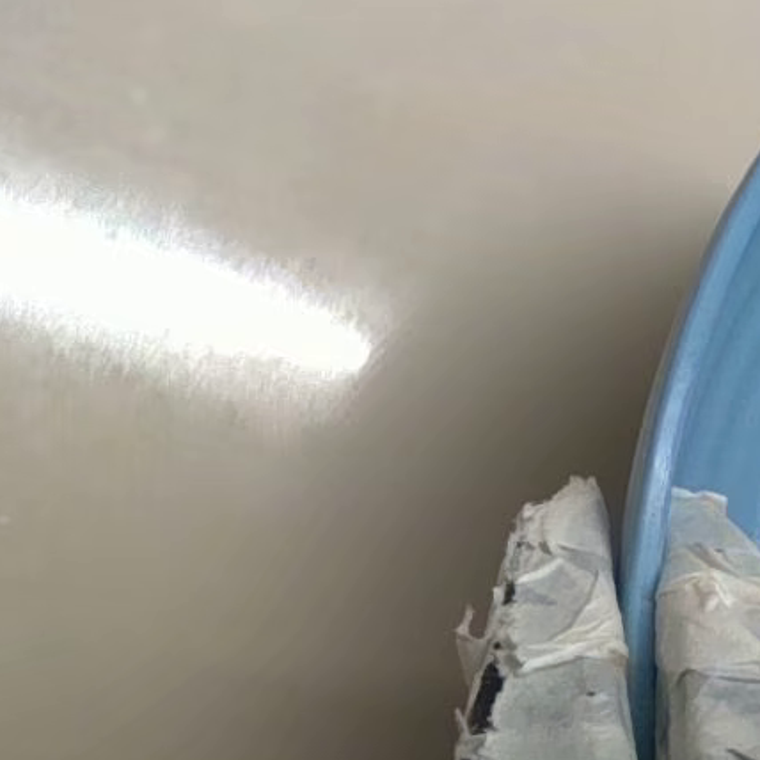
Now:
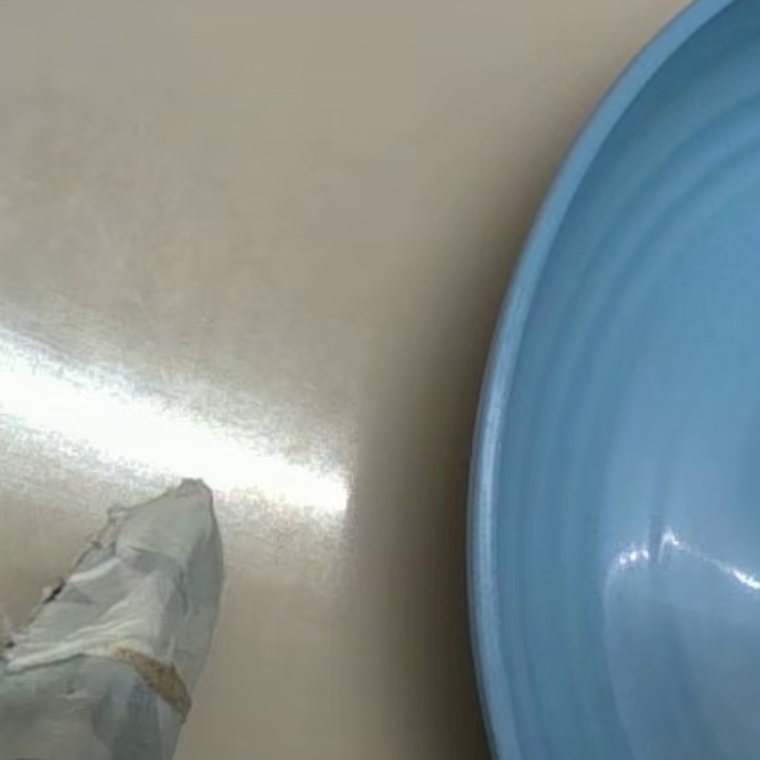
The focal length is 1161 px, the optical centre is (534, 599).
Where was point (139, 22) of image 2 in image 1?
out of view
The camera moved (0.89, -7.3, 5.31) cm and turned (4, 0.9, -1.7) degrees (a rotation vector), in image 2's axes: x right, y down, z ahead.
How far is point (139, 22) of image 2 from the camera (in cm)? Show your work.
Same point in image 1: out of view, so can't triangulate
Estimated depth: about 14.1 cm
